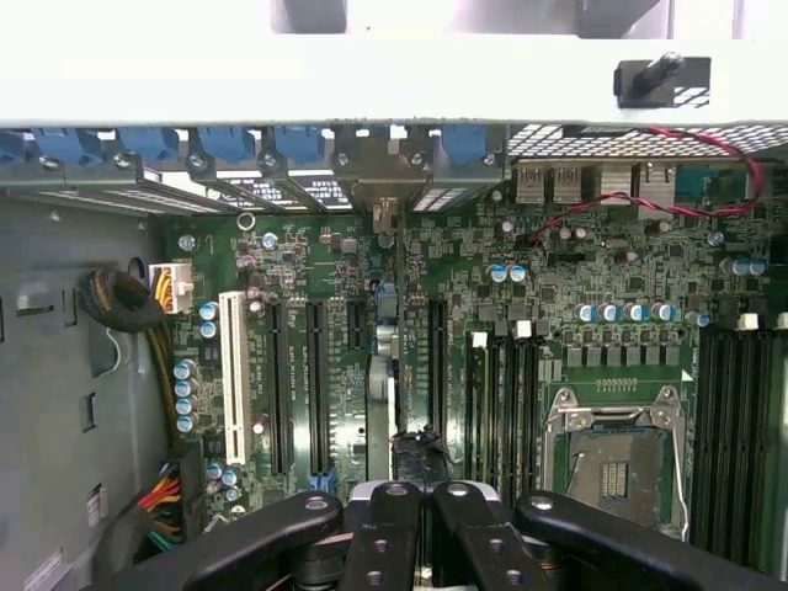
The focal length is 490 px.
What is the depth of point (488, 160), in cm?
13.6
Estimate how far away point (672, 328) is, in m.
0.253
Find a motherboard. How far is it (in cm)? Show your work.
Location: (532, 357)
Edges: (176, 342), (698, 366)
Apparent size = √((698 - 176)² + (366 - 342)²) = 523 px
Actual size ≈ 27.3 cm
Distance from the camera = focal length × actual size / apparent size = 490 × 27.3 / 523 = 25.6 cm
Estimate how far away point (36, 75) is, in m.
0.091
